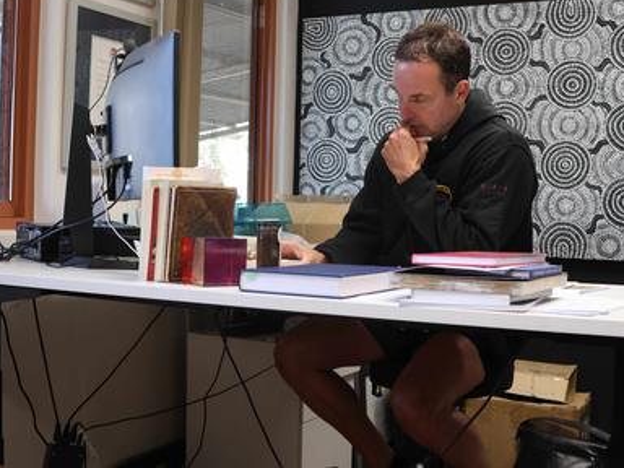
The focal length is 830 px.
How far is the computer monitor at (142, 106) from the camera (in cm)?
192.1
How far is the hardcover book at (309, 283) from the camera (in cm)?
135.5
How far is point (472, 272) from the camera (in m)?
1.291
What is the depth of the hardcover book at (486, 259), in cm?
133.4
